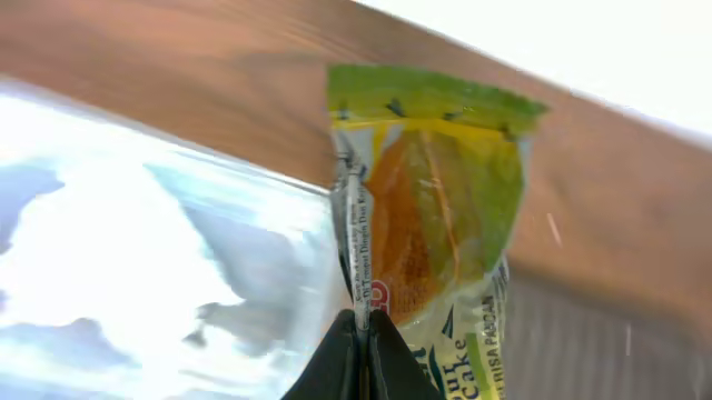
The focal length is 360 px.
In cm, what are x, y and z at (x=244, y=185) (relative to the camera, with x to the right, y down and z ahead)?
(-8.9, -1.3, 28.2)

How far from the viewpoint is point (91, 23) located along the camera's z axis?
0.288m

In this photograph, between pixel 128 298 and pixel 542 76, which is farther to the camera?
pixel 542 76

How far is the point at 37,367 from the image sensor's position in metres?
0.234

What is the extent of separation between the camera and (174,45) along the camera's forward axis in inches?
11.66

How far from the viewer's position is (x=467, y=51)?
13.60 inches

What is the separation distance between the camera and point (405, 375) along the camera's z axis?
6.4 cm

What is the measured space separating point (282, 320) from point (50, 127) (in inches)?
8.83

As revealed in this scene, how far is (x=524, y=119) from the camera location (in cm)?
34.2

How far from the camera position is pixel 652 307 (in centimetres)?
32.4

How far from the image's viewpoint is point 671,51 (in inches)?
11.34

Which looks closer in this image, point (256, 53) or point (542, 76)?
point (256, 53)

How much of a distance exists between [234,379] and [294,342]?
0.155 feet

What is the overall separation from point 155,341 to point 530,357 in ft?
0.941

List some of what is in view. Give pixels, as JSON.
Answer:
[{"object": "yellow-green snack wrapper", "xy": [428, 211]}]

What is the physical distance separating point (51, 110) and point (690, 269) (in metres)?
0.567

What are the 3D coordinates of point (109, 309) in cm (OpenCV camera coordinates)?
(-17.2, 7.5, 24.7)
